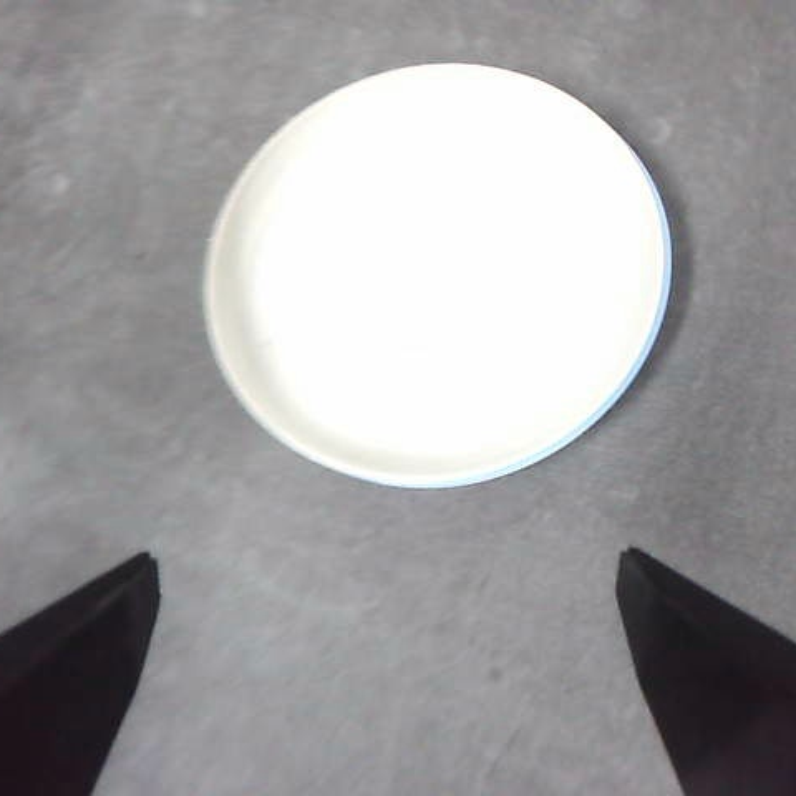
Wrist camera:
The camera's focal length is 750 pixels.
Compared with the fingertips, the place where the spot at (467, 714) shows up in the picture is lower.
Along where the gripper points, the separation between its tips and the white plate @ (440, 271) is 25.3 cm.
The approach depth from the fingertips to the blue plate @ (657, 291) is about 20.5 cm.
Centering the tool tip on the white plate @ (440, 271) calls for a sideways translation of 2.5 cm to the right.
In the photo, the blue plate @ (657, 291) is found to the right of the gripper.
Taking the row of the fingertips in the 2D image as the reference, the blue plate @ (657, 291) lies above it.
